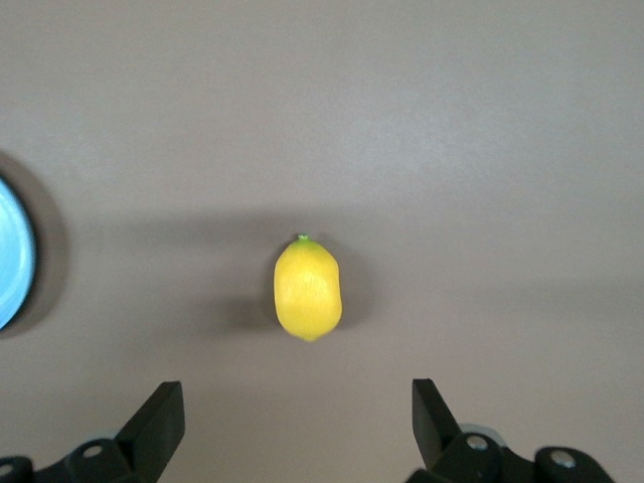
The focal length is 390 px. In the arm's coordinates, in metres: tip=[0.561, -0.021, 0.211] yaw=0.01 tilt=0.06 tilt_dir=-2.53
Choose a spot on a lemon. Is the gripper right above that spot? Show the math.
Lemon: pixel (307, 290)
Spot straight below the gripper: (317, 292)
Gap right in the picture ~ -0.008 m
Gap up in the picture ~ 0.002 m
Picture right, in the arm's axes = (cos(yaw), sin(yaw)) = (cos(0.01), sin(0.01)) = (1.000, 0.010)
Picture up, in the arm's axes = (-sin(yaw), cos(yaw)) = (-0.010, 1.000)
Move = gap right * picture right + gap up * picture up = -0.008 * (1.000, 0.010) + 0.002 * (-0.010, 1.000) = (-0.008, 0.002) m
Goal = tip + move = (0.561, -0.021) + (-0.008, 0.002) = (0.553, -0.019) m
Length of the move = sqrt((-0.008)**2 + 0.002**2) = 0.008 m
Lined up (within 0.02 m)? 0.008 < 0.02, so yes
